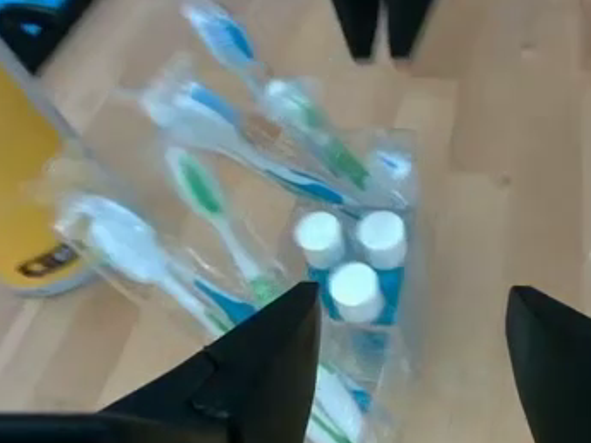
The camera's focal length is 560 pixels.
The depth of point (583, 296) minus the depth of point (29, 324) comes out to -98mm.
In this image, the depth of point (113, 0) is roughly 653mm.
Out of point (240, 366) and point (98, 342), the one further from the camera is point (98, 342).
